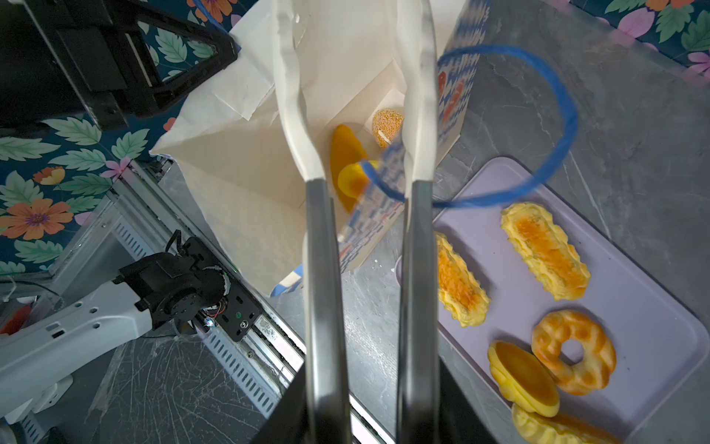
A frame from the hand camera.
[request] Was the camera aimed too far right to have the tart at (524, 378) centred?
[reply] No
[request] If you rotated the image a half turn, which side of the sesame bun at (387, 123) would the tart at (524, 378) be on, right or left?
[reply] Left
